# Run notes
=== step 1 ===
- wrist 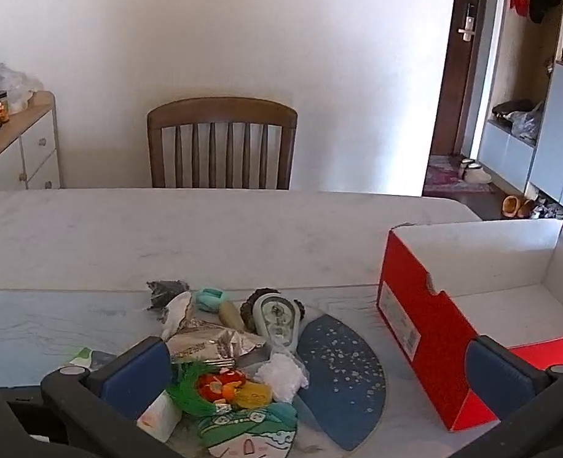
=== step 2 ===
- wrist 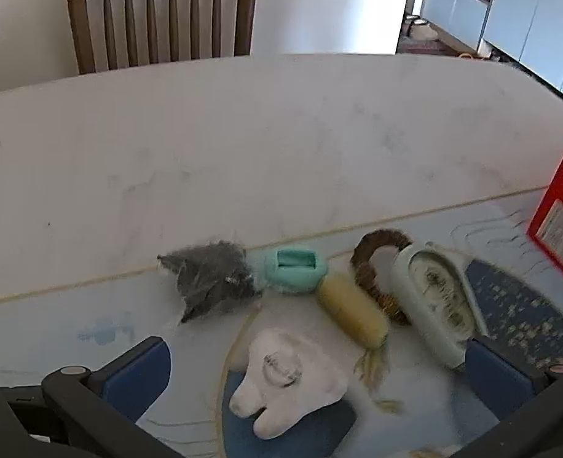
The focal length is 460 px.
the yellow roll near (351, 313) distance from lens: 248 mm
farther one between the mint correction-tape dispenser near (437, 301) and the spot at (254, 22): the spot at (254, 22)
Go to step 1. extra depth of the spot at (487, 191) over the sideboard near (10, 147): 1900 mm
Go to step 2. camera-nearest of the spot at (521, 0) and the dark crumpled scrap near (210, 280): the dark crumpled scrap near (210, 280)
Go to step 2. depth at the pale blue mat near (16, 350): 230 mm
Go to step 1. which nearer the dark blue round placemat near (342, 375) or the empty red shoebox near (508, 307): the dark blue round placemat
